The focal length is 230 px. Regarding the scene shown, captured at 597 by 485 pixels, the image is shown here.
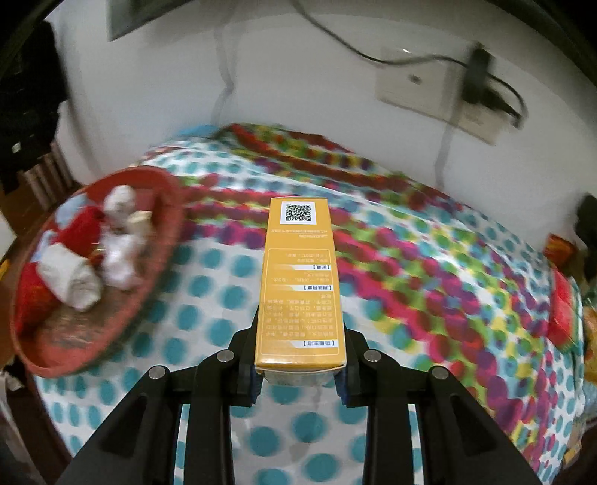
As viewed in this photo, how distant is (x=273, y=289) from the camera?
0.08 m

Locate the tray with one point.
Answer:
(66, 347)

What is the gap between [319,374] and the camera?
0.07 meters

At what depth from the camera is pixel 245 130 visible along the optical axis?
0.36 m

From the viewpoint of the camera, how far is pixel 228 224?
249 mm

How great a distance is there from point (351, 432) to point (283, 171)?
31.8 centimetres

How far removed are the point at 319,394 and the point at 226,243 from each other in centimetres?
16.8

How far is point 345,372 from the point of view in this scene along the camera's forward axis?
66mm

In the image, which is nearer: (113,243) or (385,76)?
(113,243)

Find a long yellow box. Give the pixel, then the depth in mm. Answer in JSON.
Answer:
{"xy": [300, 284], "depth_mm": 84}

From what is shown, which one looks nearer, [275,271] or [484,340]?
[275,271]

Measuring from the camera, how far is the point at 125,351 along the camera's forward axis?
0.14 m

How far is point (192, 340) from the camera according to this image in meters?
0.16

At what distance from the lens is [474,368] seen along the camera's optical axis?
137 mm

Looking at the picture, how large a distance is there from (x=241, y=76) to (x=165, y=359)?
405 mm

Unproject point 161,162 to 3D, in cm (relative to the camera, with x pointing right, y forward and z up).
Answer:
(-22.4, 31.5, 13.4)

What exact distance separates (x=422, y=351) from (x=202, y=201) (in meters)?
0.29

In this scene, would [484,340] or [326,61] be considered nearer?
[484,340]

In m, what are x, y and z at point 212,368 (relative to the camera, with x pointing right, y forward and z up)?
(-0.030, 0.067, -0.043)
